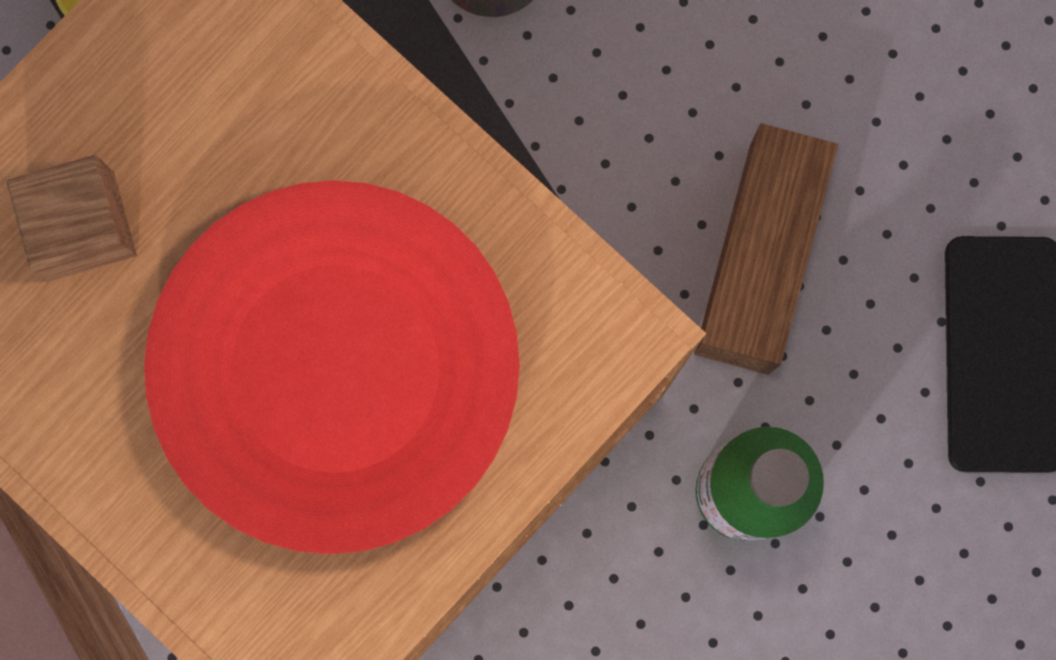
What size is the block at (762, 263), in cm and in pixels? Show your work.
Physical size ≈ 14.5 cm
Endpoints: (735, 366), (797, 133)
Apparent size = √((797 - 735)² + (366 - 133)²) = 241 px
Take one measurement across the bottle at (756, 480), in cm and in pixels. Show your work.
Physical size ≈ 6.0 cm
Endpoints: (729, 440), (791, 532)
Apparent size = √((791 - 729)² + (532 - 440)²) = 111 px
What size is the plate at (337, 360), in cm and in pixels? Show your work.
Physical size ≈ 16.7 cm
Endpoints: (199, 499), (464, 234)
Apparent size = √((464 - 199)² + (499 - 234)²) = 375 px
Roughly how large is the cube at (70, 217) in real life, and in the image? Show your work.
Physical size ≈ 5.1 cm
Endpoints: (56, 166), (86, 270)
Apparent size = √((86 - 56)² + (270 - 166)²) = 108 px
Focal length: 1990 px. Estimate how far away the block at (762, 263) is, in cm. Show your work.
Depth = focal length × physical size / apparent size = 1990 × 14.5 / 241 = 119.7 cm
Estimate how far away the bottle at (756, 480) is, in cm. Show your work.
Depth = focal length × physical size / apparent size = 1990 × 6.0 / 111 = 107.6 cm
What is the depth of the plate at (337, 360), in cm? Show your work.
Depth = focal length × physical size / apparent size = 1990 × 16.7 / 375 = 88.6 cm
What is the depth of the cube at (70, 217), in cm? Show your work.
Depth = focal length × physical size / apparent size = 1990 × 5.1 / 108 = 94.0 cm
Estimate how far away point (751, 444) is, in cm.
108.6
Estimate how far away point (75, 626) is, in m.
2.10
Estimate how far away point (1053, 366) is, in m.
1.23
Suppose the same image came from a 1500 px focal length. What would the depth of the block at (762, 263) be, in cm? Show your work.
Depth = focal length × physical size / apparent size = 1500 × 14.5 / 241 = 90.2 cm
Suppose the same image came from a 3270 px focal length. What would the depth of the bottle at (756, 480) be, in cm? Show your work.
Depth = focal length × physical size / apparent size = 3270 × 6.0 / 111 = 176.8 cm
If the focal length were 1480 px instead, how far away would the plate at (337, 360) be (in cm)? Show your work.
Depth = focal length × physical size / apparent size = 1480 × 16.7 / 375 = 65.9 cm
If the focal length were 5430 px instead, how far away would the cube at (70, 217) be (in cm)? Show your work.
Depth = focal length × physical size / apparent size = 5430 × 5.1 / 108 = 256.4 cm
